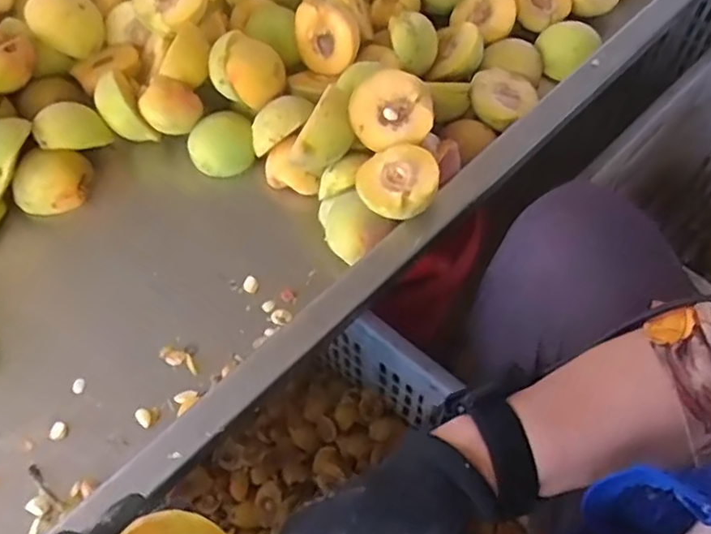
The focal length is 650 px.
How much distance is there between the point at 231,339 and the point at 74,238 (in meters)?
0.172

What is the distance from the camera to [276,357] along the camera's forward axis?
16.92 inches

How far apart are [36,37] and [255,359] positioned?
36.1 centimetres

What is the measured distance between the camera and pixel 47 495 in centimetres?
43.3

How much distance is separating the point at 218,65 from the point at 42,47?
0.169 meters

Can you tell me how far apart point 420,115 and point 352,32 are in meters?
0.118

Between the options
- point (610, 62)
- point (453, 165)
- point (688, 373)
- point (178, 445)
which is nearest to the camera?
point (688, 373)

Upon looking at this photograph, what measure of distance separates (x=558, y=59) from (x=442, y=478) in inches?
17.15

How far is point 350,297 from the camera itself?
453mm

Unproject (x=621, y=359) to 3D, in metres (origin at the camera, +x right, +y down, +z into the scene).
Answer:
(0.144, 0.050, 0.346)

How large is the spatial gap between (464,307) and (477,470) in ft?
1.432

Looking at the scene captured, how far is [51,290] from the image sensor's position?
0.517m

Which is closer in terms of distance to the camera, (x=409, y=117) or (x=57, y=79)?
(x=409, y=117)

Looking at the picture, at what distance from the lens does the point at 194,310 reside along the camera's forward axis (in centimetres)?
50.1

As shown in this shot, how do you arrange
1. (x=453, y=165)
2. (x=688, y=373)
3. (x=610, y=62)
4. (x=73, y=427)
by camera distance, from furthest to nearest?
(x=610, y=62) → (x=453, y=165) → (x=73, y=427) → (x=688, y=373)

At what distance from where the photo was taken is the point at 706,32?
924 millimetres

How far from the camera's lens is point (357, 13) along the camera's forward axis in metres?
0.572

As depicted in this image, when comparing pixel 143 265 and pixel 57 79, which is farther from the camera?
pixel 57 79

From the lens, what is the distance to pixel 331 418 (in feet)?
2.501

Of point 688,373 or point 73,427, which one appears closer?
point 688,373

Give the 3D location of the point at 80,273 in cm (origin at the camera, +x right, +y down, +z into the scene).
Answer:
(-21.9, 0.5, 52.4)

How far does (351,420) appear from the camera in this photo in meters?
0.755

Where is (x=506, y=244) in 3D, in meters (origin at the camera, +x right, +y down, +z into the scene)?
(0.107, -0.016, 0.455)
